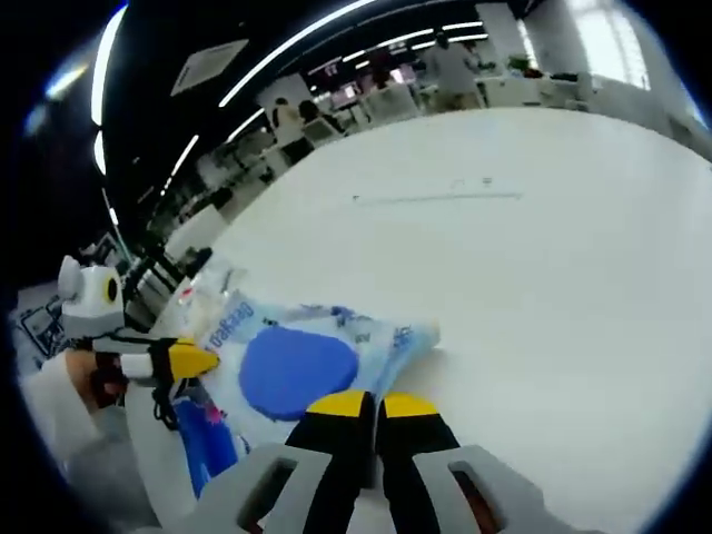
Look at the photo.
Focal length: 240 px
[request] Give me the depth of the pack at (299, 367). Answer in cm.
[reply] 15 cm
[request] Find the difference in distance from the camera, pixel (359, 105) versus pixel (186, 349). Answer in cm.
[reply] 262 cm
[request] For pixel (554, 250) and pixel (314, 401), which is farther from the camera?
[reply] pixel (554, 250)
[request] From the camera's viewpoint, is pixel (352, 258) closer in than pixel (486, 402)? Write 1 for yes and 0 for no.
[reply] 0
